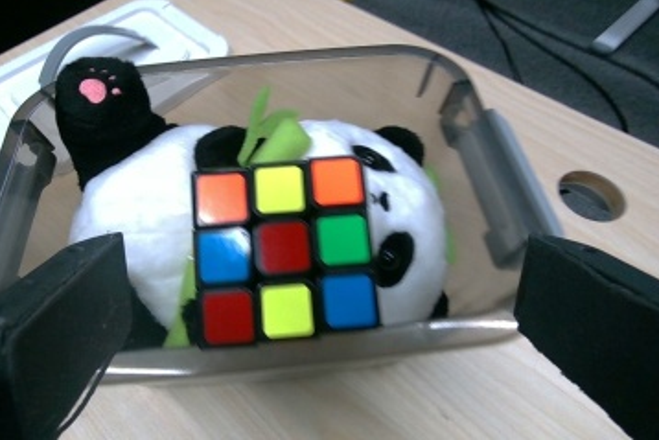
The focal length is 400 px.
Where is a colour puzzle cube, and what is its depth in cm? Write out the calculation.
Pixel: (286, 288)
Edges: (271, 165), (290, 337)
Size in the image = sqrt((290 - 271)^2 + (337 - 165)^2) = 173 px
True size: about 6.0 cm
Depth = focal length * true size / size in the image = 400 * 6.0 / 173 = 13.9 cm
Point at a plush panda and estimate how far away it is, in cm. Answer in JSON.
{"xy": [137, 153], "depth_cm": 20.2}
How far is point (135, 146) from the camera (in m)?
0.202
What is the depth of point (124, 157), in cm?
20.2
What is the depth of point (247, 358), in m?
0.137
